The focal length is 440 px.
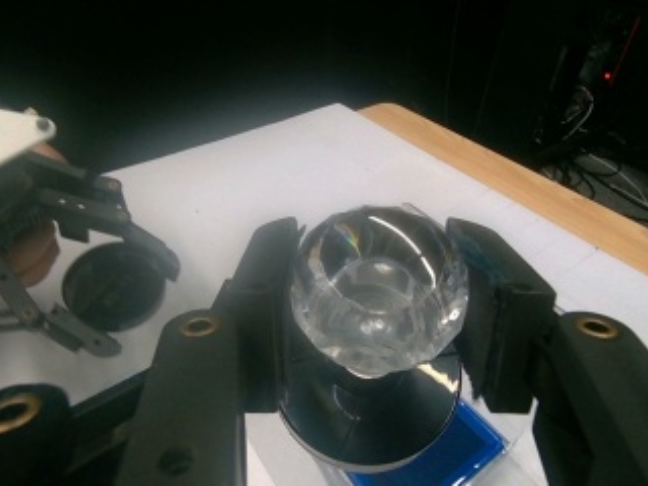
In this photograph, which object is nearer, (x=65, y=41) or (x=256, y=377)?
(x=256, y=377)

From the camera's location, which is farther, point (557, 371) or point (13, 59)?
point (13, 59)

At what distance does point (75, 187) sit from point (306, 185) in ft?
0.82

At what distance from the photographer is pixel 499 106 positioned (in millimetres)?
1494

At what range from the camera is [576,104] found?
68.07 inches

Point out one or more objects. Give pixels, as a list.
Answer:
- clear stamp handle (373,290)

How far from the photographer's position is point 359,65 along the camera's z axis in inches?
54.63

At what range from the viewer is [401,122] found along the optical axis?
62.9cm

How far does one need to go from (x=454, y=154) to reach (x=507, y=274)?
20.10 inches

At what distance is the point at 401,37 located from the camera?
1.44 meters

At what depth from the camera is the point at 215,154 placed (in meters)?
0.53

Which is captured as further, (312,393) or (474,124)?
(474,124)

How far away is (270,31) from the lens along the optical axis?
114.3 cm

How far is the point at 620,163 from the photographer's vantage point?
1798mm

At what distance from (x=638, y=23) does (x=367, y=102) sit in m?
1.12

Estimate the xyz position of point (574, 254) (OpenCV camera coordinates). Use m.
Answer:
(0.224, 0.010, 0.387)

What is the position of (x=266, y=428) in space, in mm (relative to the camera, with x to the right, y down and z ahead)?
(-35, 114, 271)

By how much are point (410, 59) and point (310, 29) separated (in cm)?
41.0
